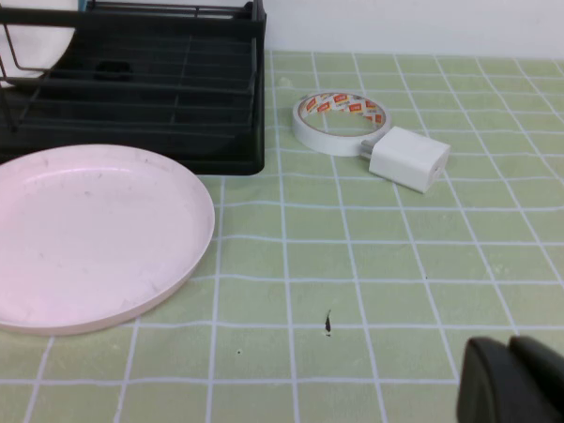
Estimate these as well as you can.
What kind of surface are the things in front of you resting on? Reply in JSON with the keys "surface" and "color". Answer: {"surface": "tiles", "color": "green"}
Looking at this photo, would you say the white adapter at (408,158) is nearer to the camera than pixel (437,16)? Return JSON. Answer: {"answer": true}
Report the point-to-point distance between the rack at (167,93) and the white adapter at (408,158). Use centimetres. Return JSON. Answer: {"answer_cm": 21.9}
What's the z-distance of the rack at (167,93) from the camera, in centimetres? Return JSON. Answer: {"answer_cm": 51.1}
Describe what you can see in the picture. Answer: A pale pink plate, a black rack, a roll of tape and a white plug adapter sit on a green tiled surface, with part of a dark gripper at the lower right.
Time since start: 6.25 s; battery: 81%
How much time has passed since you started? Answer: 6.25 seconds
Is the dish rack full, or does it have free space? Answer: The rack has plenty of free space.
